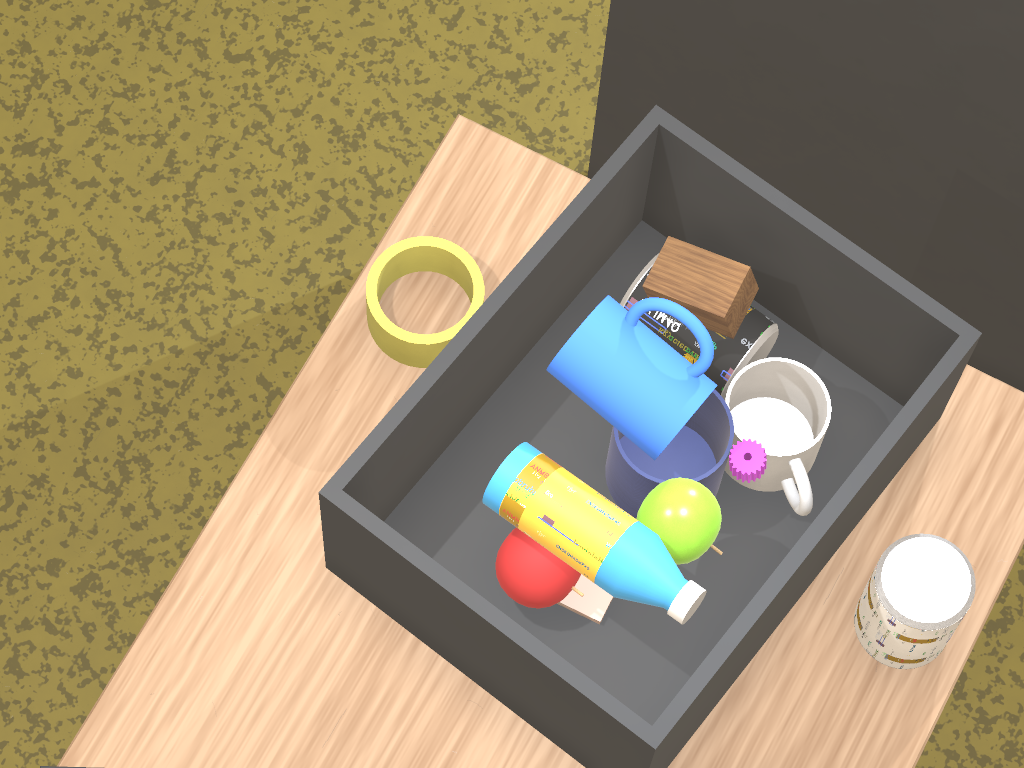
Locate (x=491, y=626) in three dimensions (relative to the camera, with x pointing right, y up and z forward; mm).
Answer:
(-14, -170, 1890)

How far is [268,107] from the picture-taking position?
10.010ft

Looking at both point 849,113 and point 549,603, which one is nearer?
point 549,603

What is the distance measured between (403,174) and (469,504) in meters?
0.99

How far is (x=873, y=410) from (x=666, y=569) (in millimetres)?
295

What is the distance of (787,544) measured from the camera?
2092 millimetres

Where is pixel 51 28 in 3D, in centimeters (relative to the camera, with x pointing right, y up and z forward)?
(-52.5, 40.5, 308.0)

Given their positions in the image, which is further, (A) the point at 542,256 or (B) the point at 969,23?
(B) the point at 969,23

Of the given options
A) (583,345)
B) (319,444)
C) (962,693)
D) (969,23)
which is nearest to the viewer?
(583,345)

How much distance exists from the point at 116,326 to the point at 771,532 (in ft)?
3.52

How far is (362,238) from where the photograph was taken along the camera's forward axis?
9.821 feet

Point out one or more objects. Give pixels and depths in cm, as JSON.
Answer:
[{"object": "block", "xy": [703, 285], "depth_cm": 204.1}, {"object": "can", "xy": [914, 601], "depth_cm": 196.5}]

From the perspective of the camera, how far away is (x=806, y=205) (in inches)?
111.16

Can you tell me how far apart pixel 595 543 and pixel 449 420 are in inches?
7.60

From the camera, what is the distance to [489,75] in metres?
3.08

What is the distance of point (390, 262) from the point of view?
83.80 inches

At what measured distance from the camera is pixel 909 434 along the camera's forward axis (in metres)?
2.00

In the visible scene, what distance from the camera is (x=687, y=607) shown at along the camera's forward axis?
1.92 metres
